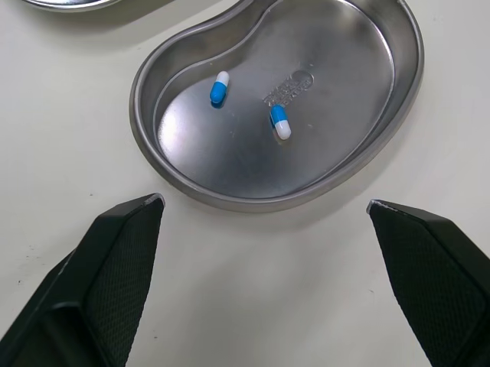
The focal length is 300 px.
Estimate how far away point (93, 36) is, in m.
0.176
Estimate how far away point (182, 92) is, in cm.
17.2
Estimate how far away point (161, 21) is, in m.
0.183
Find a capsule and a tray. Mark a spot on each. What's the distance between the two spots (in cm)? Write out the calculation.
Capsule: at (278, 112), depth ≈ 17.1 cm
Tray: at (339, 61), depth ≈ 18.6 cm
Gap in the image plane ≈ 5.5 cm
Depth gap = 18.6 − 17.1 = 1.5 cm
Distance = √(gap in the image plane² + depth gap²) = √(5.5² + 1.5²) = 5.7 cm
